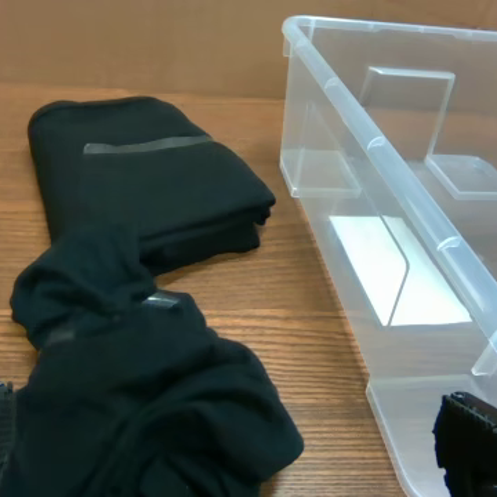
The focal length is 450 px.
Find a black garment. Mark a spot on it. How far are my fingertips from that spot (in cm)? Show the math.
Where the fingertips would meet: at (225, 409), depth ≈ 9.5 cm
Black garment: at (170, 185), depth ≈ 33.4 cm
Ahead = object depth − fingertip depth = 33.4 − 9.5 = 23.9 cm
Right of the fingertips ≈ -4.3 cm
Down from the fingertips ≈ -8.2 cm
Total distance = √(ahead² + right² + down²) = √(23.9² + (-4.3)² + (-8.2)²) = 25.6 cm
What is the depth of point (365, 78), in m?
0.431
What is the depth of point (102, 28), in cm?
52.7
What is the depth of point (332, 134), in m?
0.303
